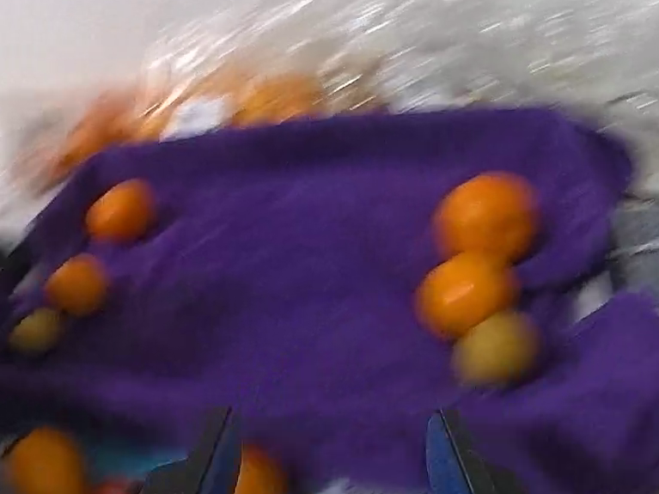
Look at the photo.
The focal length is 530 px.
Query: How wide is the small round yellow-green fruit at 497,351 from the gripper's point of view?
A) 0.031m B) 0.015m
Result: A) 0.031m
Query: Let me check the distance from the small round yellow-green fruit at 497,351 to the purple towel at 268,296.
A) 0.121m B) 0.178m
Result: A) 0.121m
